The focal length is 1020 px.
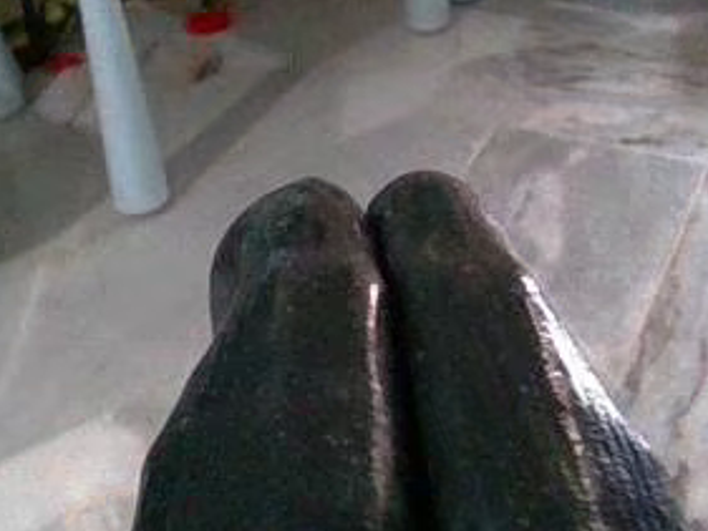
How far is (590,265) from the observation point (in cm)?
126.0

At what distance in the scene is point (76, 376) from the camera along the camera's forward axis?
1175 mm

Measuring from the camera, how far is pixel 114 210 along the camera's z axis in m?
1.389

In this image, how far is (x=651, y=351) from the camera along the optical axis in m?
1.162

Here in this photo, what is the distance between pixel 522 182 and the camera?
4.522 ft

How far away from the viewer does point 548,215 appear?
1.330 meters

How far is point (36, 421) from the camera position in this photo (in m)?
1.129

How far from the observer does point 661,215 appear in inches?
52.07
